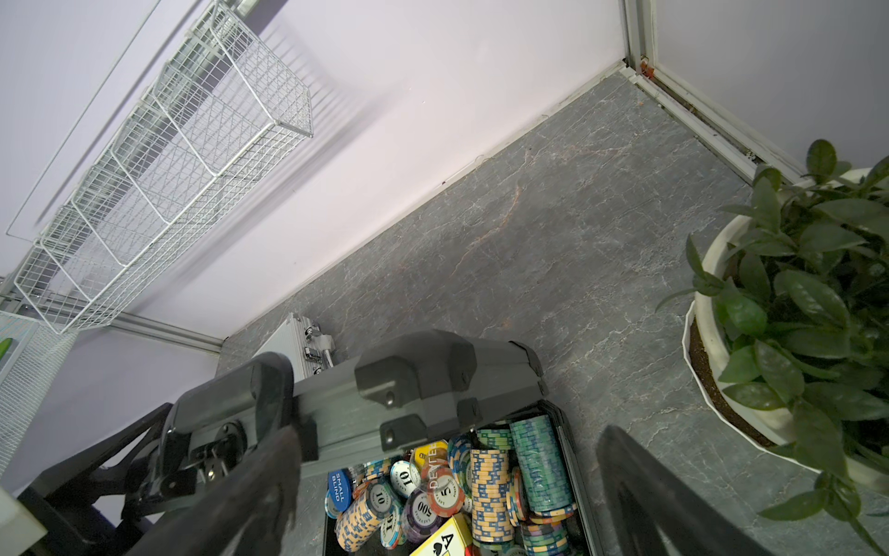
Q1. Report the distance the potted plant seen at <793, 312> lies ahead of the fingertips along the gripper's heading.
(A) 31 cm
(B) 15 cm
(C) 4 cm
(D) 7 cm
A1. (D) 7 cm

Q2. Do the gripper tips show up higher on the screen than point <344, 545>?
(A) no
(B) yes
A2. (B) yes

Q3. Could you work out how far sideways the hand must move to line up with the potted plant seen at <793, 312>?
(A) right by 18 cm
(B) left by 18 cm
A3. (A) right by 18 cm

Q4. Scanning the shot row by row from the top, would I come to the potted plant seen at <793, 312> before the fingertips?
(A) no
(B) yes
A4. (B) yes

